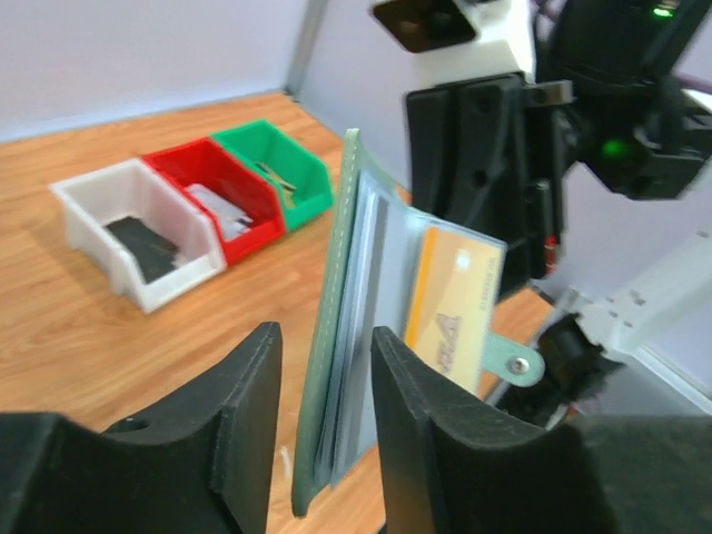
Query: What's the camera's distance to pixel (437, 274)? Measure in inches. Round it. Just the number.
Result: 8
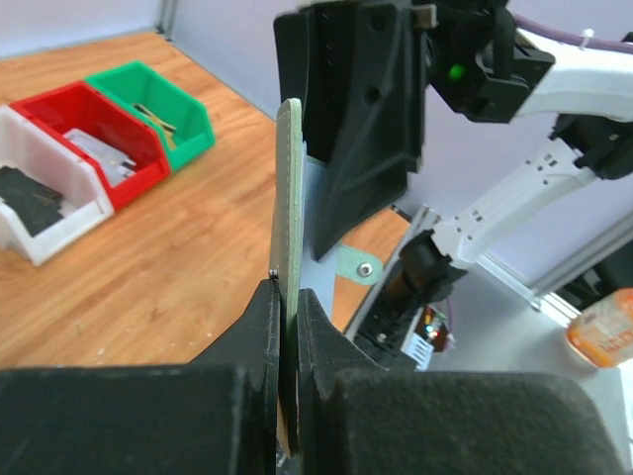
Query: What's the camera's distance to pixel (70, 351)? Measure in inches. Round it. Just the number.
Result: 17
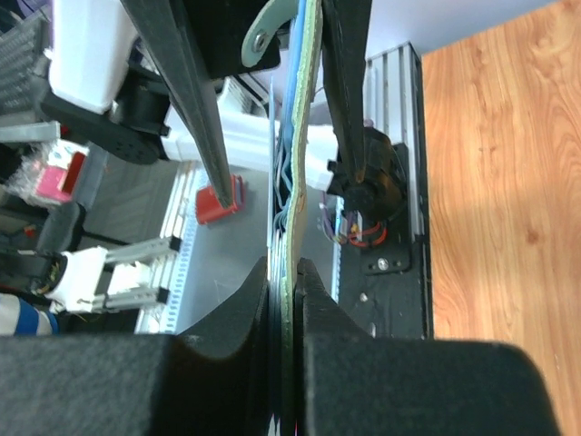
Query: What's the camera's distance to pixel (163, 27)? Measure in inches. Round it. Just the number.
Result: 6
